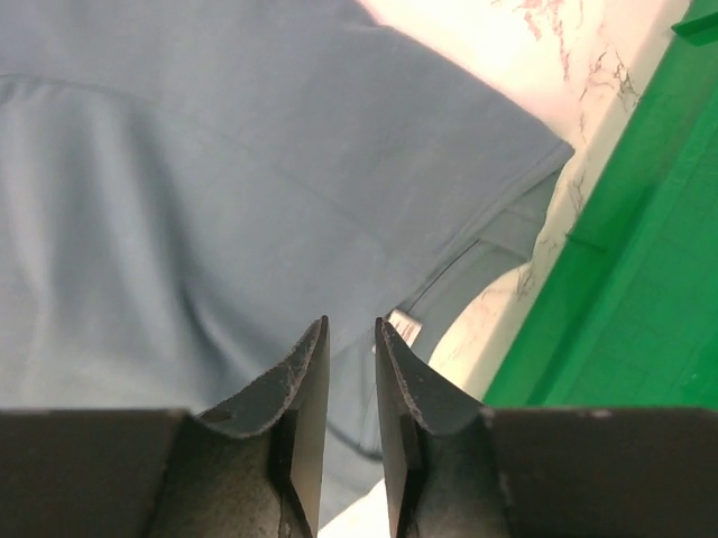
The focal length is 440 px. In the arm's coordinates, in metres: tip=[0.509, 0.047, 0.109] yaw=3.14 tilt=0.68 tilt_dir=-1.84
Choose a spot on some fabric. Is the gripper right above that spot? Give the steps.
Fabric: pixel (230, 173)
Going straight down, the gripper lands at: (315, 272)
Offset right in the picture ≈ -0.041 m
Offset up in the picture ≈ 0.054 m
Picture right, in the arm's axes = (cos(yaw), sin(yaw)) = (cos(3.14), sin(3.14)) = (-1.000, 0.002)
Picture up, in the arm's axes = (-sin(yaw), cos(yaw)) = (-0.002, -1.000)
Move = offset right * picture right + offset up * picture up = -0.041 * (-1.000, 0.002) + 0.054 * (-0.002, -1.000) = (0.041, -0.054) m
Target = tip + move = (0.509, 0.047) + (0.041, -0.054) = (0.550, -0.007) m
Length of the move = sqrt(0.041^2 + (-0.054)^2) = 0.068 m
Lined up (within 0.02 m)? 0.068 >= 0.02, so no
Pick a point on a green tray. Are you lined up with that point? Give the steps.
Green tray: pixel (619, 331)
Going straight down, the gripper lands at: (315, 272)
Offset right in the picture ≈ 0.199 m
Offset up in the picture ≈ -0.049 m
Picture right, in the arm's axes = (cos(yaw), sin(yaw)) = (cos(3.14), sin(3.14)) = (-1.000, 0.002)
Picture up, in the arm's axes = (-sin(yaw), cos(yaw)) = (-0.002, -1.000)
Move = offset right * picture right + offset up * picture up = 0.199 * (-1.000, 0.002) + (-0.049) * (-0.002, -1.000) = (-0.199, 0.049) m
Target = tip + move = (0.509, 0.047) + (-0.199, 0.049) = (0.310, 0.096) m
Length of the move = sqrt((-0.199)^2 + 0.049^2) = 0.205 m
Lined up (within 0.02 m)? 0.205 >= 0.02, so no
